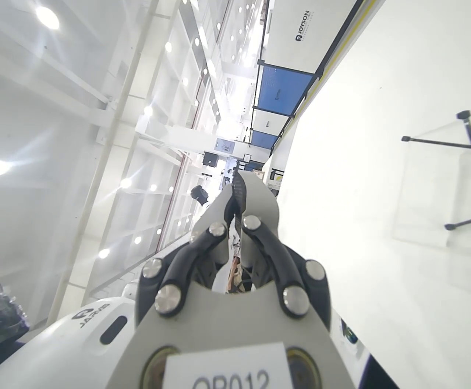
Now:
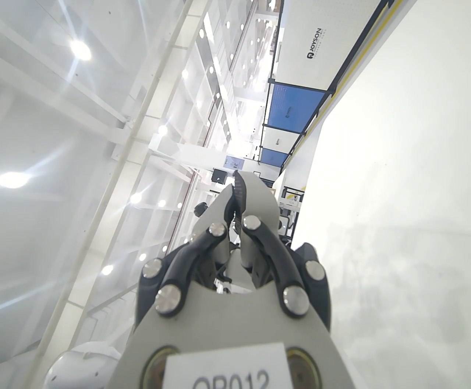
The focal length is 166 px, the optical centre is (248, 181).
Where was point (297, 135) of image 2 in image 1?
[286, 117]
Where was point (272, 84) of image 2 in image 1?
[261, 65]
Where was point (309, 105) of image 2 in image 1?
[298, 87]
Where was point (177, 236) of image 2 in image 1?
[170, 219]
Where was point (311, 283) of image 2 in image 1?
on the gripper
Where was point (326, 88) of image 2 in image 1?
[313, 71]
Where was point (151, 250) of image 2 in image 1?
[145, 234]
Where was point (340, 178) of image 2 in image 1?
[304, 167]
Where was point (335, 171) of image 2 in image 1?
[302, 163]
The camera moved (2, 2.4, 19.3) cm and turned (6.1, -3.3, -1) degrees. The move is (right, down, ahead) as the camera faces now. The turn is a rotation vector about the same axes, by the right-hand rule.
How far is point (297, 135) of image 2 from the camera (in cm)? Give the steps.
In image 1: (286, 117)
Lens distortion: small
With the camera's turn undone = (286, 117) rotated by (-6.1, 3.3, 1) degrees = (296, 137)
Parallax in y = 137 - 135 = 2 px, too small to triangulate
Depth ≈ 348.8 cm
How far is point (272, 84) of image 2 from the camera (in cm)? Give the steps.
In image 1: (261, 65)
Lens distortion: small
With the camera's turn undone = (261, 65) rotated by (-6.1, 3.3, 1) degrees = (271, 89)
Parallax in y = 89 - 84 = 5 px, too small to triangulate
Depth ≈ 265.3 cm
